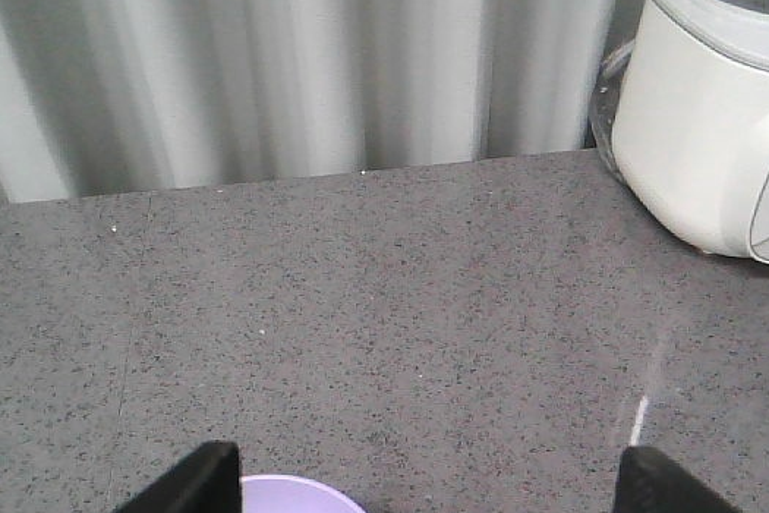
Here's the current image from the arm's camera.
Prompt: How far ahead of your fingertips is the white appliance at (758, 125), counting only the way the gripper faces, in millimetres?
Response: 391

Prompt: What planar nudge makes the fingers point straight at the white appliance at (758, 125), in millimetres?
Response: right: 220, up: 16

